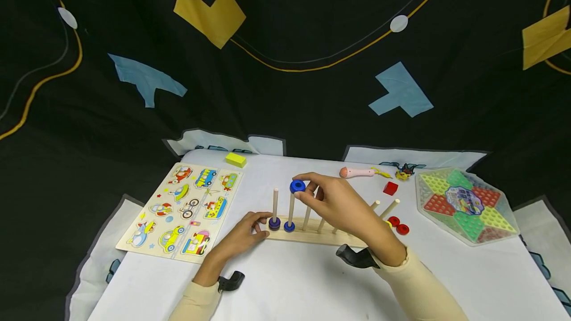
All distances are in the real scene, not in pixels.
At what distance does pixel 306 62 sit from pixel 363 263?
41.4 cm

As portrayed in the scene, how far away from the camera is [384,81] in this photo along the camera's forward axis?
462 millimetres

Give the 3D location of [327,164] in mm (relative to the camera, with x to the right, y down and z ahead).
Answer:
(119, 17, 727)

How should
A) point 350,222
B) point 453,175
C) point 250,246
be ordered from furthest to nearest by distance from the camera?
point 453,175
point 250,246
point 350,222

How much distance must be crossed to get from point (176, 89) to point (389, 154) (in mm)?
634

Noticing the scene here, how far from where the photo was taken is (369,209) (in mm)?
319

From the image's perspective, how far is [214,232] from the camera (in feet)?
1.794

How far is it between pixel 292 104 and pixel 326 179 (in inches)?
10.87

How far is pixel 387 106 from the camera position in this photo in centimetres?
51.4

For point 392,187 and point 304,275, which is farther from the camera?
point 392,187

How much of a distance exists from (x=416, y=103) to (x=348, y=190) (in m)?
0.328

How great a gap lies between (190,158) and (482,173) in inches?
37.32

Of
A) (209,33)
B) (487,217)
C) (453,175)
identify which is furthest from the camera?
(453,175)

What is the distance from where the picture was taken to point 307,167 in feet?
2.383

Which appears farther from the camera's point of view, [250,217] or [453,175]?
[453,175]

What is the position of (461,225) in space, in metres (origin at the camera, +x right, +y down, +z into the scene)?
(0.463, 0.198, 0.590)

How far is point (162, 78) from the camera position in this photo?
0.488 m

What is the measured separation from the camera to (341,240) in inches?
21.15

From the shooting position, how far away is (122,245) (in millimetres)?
517

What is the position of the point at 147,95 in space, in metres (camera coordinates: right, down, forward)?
(-0.313, -0.156, 0.473)

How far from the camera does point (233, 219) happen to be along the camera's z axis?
1.887ft

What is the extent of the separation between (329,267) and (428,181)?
1.409ft

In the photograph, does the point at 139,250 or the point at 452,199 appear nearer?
the point at 139,250
